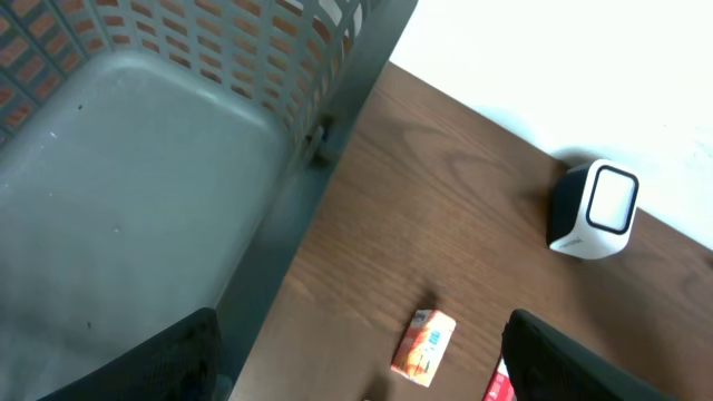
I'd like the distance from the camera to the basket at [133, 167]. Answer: Approximately 32.9 centimetres
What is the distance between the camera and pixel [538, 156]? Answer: Approximately 56.6 centimetres
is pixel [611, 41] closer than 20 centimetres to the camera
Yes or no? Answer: No
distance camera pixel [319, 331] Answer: Approximately 40.0 centimetres
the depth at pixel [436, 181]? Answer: Approximately 50.1 centimetres
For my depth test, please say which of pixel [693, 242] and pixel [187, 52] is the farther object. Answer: Pixel [693, 242]
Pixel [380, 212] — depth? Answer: Approximately 46.4 centimetres
